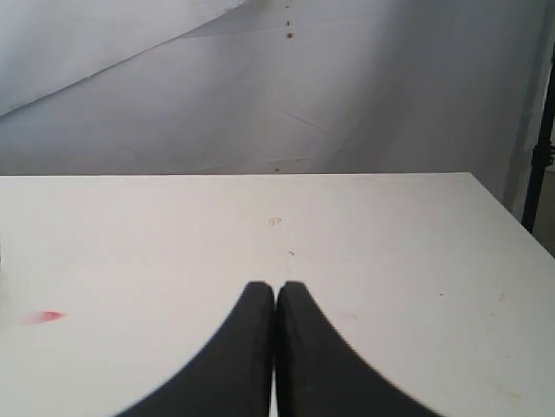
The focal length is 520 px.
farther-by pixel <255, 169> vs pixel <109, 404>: 0.669 meters.
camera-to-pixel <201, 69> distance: 0.927 meters.
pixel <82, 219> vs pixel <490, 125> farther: Pixel <490, 125>.
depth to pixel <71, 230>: 0.560 meters.
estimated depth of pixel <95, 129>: 0.956 meters.
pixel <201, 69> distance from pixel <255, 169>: 0.217 meters.
